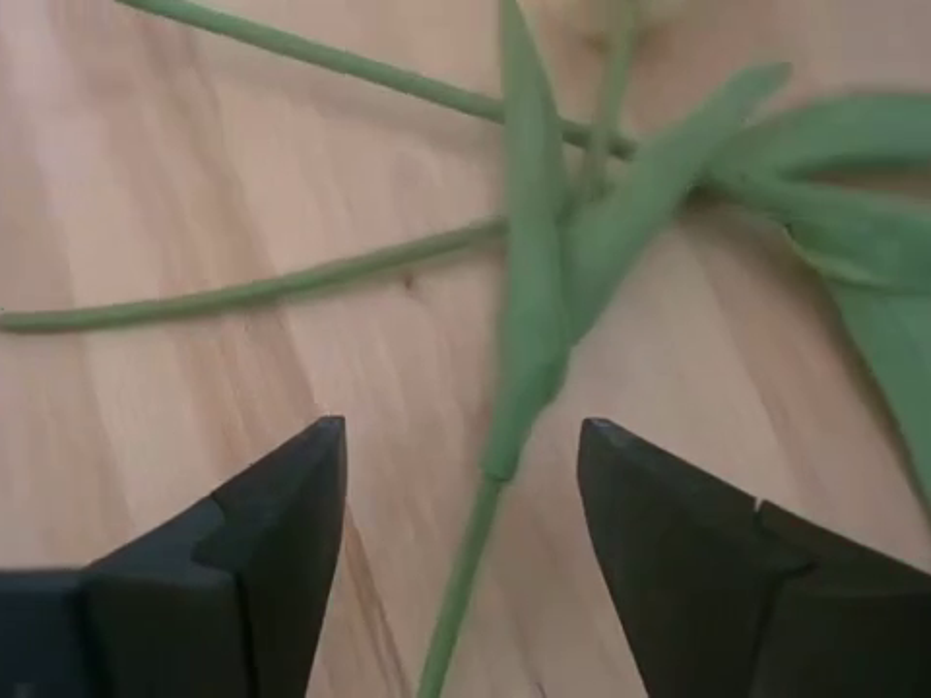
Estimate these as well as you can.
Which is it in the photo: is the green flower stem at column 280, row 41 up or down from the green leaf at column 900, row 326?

Up.

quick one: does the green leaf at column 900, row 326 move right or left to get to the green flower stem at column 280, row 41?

Left.

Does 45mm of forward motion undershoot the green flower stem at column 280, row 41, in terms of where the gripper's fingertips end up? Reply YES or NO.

YES.

